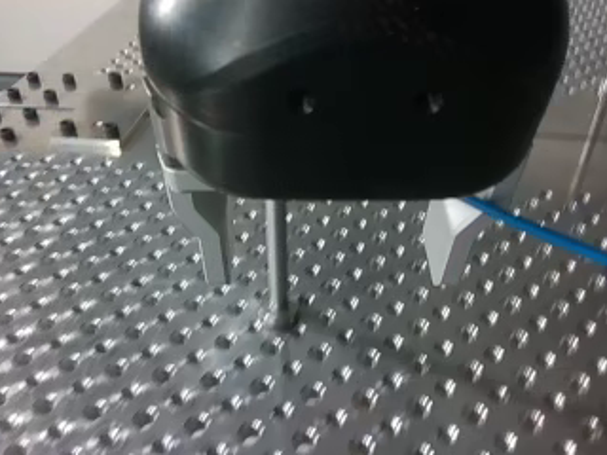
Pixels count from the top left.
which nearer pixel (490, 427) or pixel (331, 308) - pixel (490, 427)
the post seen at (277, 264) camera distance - 0.233 m
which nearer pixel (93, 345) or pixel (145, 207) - pixel (93, 345)
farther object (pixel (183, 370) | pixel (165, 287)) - pixel (165, 287)
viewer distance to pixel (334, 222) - 0.307 m
